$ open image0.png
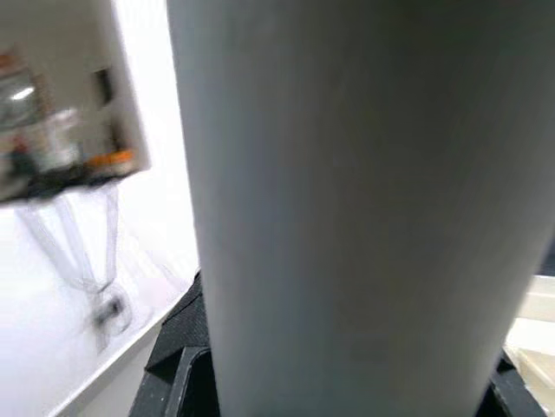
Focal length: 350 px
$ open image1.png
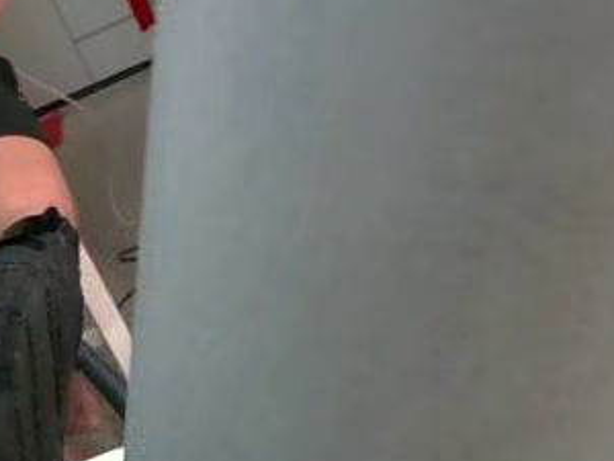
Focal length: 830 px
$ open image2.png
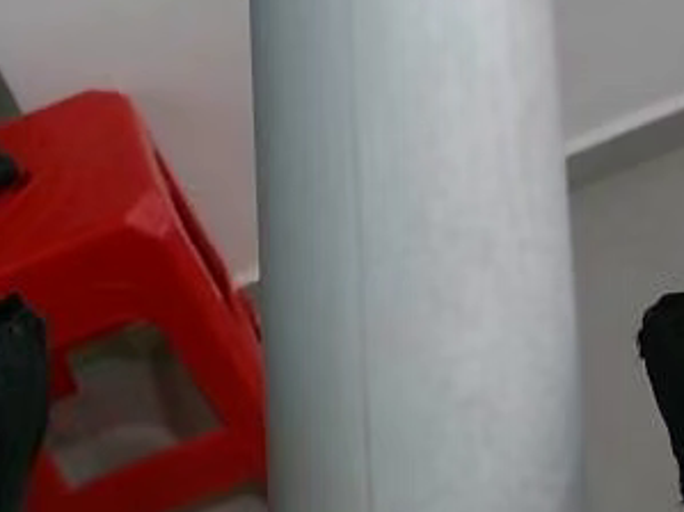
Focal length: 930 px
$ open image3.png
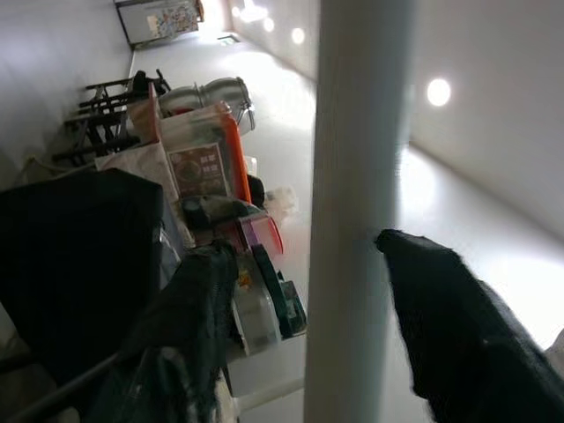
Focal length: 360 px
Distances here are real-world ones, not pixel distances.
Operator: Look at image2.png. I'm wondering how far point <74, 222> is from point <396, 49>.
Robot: Approx. 77.2 centimetres.
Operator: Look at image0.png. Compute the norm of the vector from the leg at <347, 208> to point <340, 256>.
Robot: Approx. 0.7 centimetres.
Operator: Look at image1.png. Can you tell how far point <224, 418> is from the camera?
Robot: Approx. 5.7 centimetres.
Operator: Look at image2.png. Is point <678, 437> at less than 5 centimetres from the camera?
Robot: No.
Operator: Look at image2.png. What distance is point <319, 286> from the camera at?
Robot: Approx. 8.9 centimetres.
